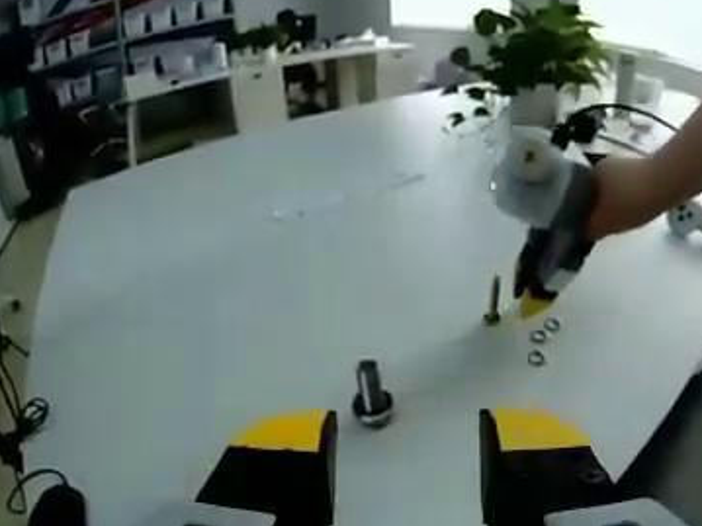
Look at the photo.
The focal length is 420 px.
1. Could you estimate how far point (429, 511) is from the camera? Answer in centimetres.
27
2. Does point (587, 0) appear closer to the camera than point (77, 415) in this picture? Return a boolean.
false
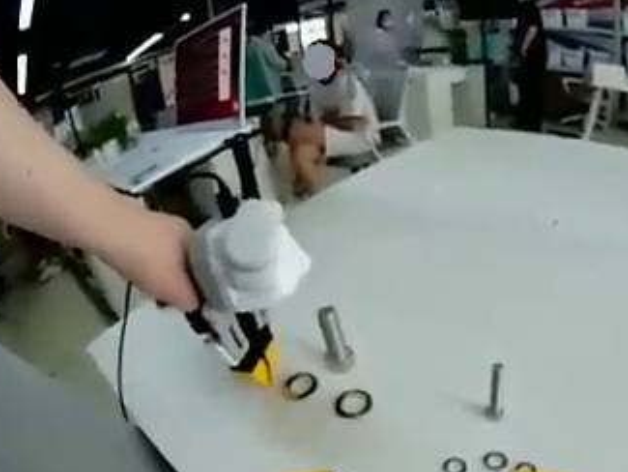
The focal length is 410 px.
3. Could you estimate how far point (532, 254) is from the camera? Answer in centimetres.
49
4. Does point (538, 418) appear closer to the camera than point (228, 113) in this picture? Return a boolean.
true
